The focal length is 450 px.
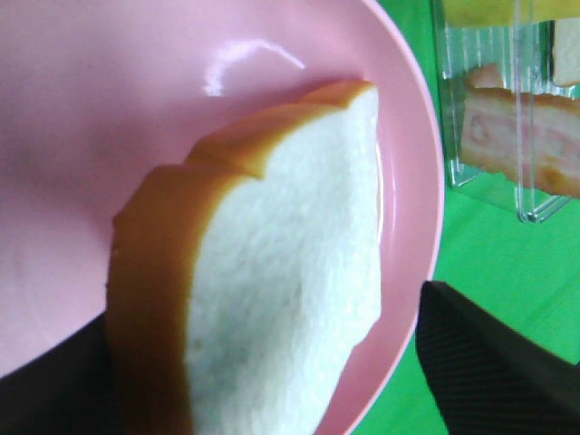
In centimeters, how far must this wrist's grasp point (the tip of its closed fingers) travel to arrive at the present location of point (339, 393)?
10.9

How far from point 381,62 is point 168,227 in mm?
121

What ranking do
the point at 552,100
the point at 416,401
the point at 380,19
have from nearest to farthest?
1. the point at 380,19
2. the point at 552,100
3. the point at 416,401

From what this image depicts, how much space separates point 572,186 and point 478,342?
135 mm

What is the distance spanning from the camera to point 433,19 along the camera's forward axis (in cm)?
21.8

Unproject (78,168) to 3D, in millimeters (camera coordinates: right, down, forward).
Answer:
(-64, -9, 138)

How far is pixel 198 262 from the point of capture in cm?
8.0

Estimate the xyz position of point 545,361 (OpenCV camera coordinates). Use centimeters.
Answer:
(4.5, 2.9, 8.0)

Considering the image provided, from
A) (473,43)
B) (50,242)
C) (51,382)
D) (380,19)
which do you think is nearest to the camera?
(51,382)

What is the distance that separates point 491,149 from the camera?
0.22 meters

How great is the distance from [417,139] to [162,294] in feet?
0.47

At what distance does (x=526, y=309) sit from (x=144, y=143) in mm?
310

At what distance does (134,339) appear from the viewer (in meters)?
0.08

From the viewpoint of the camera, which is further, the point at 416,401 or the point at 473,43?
the point at 416,401

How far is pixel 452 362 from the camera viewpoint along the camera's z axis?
10.0 cm

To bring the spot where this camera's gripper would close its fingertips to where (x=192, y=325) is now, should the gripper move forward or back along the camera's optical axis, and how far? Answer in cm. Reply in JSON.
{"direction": "back", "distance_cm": 4.1}

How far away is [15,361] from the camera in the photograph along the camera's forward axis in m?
0.14

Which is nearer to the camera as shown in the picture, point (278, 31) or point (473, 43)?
point (278, 31)

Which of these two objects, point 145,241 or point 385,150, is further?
point 385,150

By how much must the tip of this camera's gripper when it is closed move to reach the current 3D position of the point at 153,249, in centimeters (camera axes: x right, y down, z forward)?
(-2.4, -2.2, -4.1)

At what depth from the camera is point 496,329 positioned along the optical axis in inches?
3.61

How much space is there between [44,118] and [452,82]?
0.18 metres

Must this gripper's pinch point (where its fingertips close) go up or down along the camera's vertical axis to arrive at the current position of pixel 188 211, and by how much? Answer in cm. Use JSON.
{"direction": "up", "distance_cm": 2.9}

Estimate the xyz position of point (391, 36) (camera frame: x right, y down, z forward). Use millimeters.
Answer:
(37, -58, 162)

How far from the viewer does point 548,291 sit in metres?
0.35

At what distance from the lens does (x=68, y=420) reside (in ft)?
0.23
